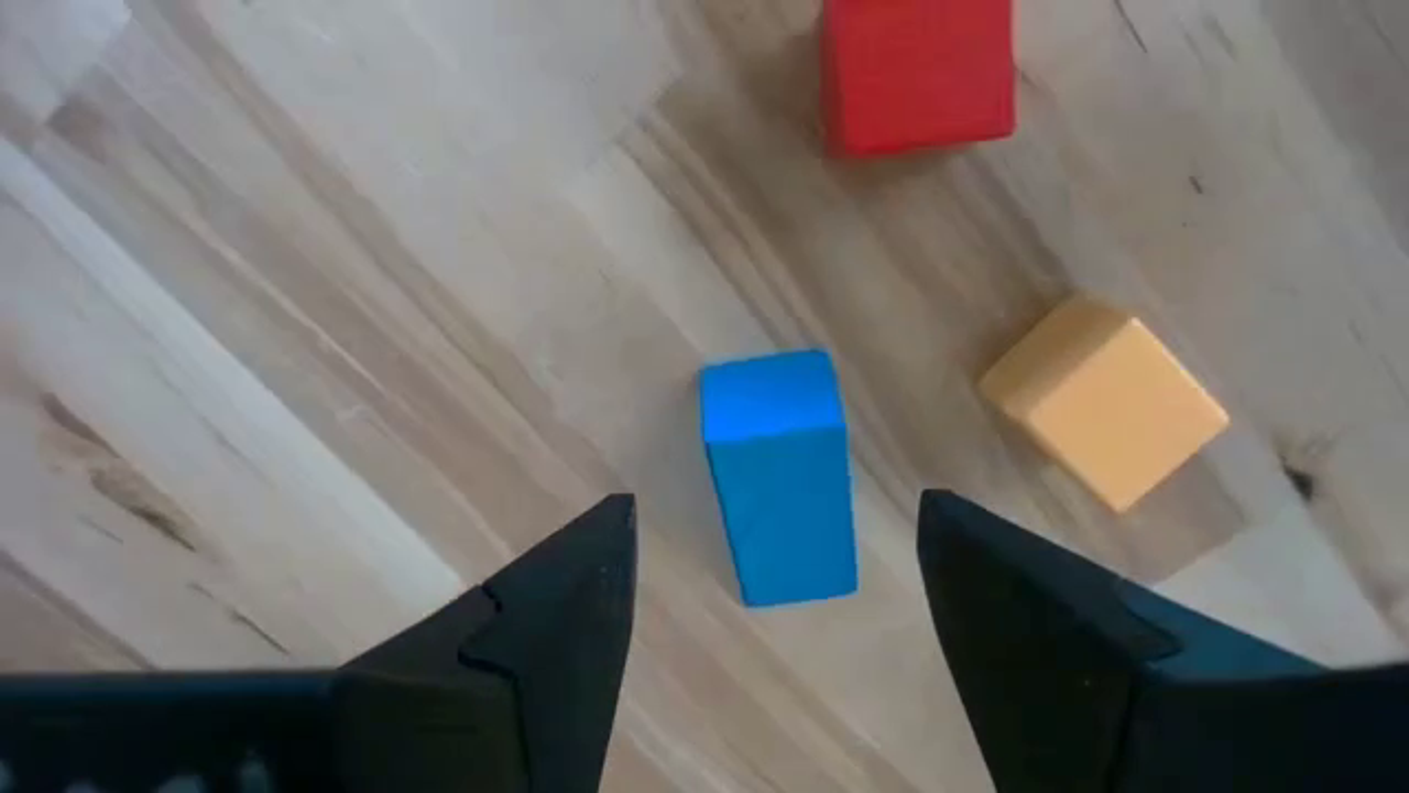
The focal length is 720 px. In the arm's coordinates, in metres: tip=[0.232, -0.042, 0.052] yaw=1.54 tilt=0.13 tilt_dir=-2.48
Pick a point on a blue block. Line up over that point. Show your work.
Blue block: pixel (782, 472)
Spot straight below the gripper: (782, 437)
Offset right in the picture ≈ 0.000 m
Offset up in the picture ≈ -0.009 m
Picture right, in the arm's axes = (cos(yaw), sin(yaw)) = (cos(1.54), sin(1.54)) = (0.031, 1.000)
Picture up, in the arm's axes = (-sin(yaw), cos(yaw)) = (-1.000, 0.031)
Move = offset right * picture right + offset up * picture up = 0.000 * (0.031, 1.000) + (-0.009) * (-1.000, 0.031) = (0.009, 0.000) m
Target = tip + move = (0.232, -0.042) + (0.009, 0.000) = (0.241, -0.042) m
Length of the move = sqrt(0.009^2 + 0.000^2) = 0.009 m
Lined up already (within 0.02 m)? 0.009 < 0.02, so yes
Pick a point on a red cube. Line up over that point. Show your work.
Red cube: pixel (919, 73)
Spot straight below the gripper: (782, 437)
Offset right in the picture ≈ 0.022 m
Offset up in the picture ≈ 0.070 m
Picture right, in the arm's axes = (cos(yaw), sin(yaw)) = (cos(1.54), sin(1.54)) = (0.031, 1.000)
Picture up, in the arm's axes = (-sin(yaw), cos(yaw)) = (-1.000, 0.031)
Move = offset right * picture right + offset up * picture up = 0.022 * (0.031, 1.000) + 0.070 * (-1.000, 0.031) = (-0.069, 0.024) m
Target = tip + move = (0.232, -0.042) + (-0.069, 0.024) = (0.163, -0.018) m
Length of the move = sqrt((-0.069)^2 + 0.024^2) = 0.073 m
Lined up already (within 0.02 m)? 0.073 >= 0.02, so no
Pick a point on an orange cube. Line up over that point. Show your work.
Orange cube: pixel (1101, 402)
Spot straight below the gripper: (782, 437)
Offset right in the picture ≈ 0.062 m
Offset up in the picture ≈ 0.011 m
Picture right, in the arm's axes = (cos(yaw), sin(yaw)) = (cos(1.54), sin(1.54)) = (0.031, 1.000)
Picture up, in the arm's axes = (-sin(yaw), cos(yaw)) = (-1.000, 0.031)
Move = offset right * picture right + offset up * picture up = 0.062 * (0.031, 1.000) + 0.011 * (-1.000, 0.031) = (-0.009, 0.062) m
Target = tip + move = (0.232, -0.042) + (-0.009, 0.062) = (0.223, 0.020) m
Length of the move = sqrt((-0.009)^2 + 0.062^2) = 0.063 m
Lined up already (within 0.02 m)? 0.063 >= 0.02, so no
